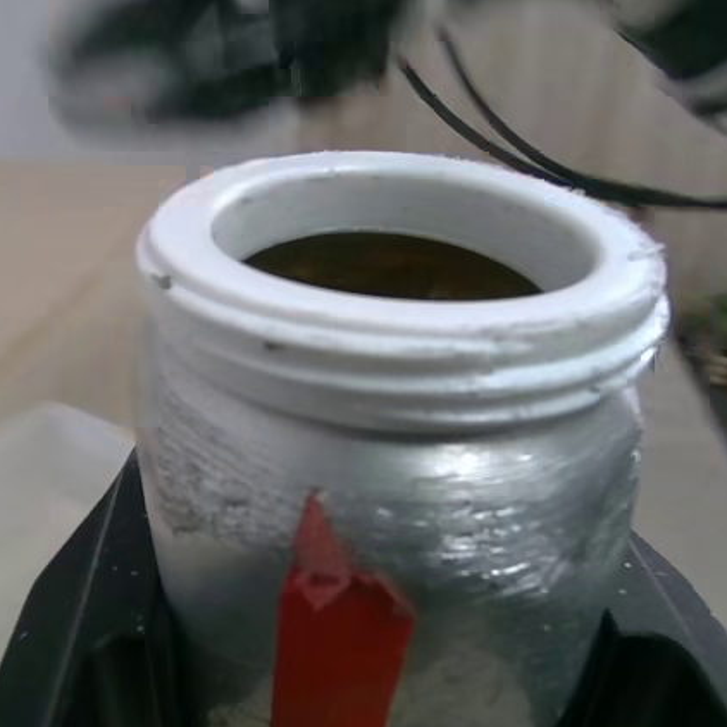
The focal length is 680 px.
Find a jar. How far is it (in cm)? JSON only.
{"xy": [462, 434], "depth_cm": 5.2}
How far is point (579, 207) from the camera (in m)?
0.062
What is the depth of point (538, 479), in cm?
5.4
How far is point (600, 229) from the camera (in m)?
0.060
